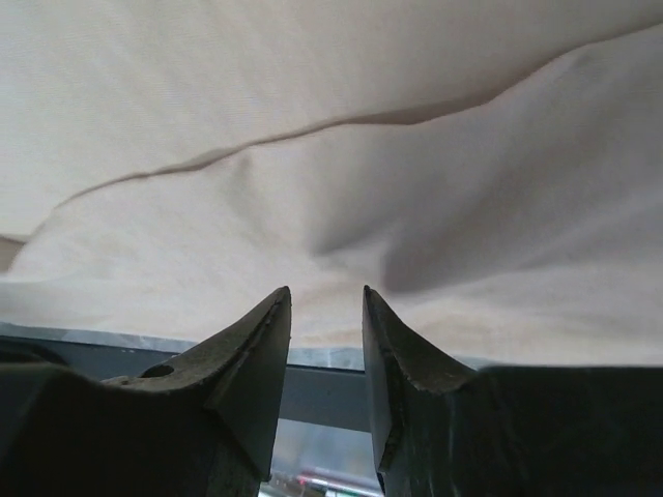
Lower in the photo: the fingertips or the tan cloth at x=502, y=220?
the fingertips
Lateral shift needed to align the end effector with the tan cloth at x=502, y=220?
right: 5.5 cm
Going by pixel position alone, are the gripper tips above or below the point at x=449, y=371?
above
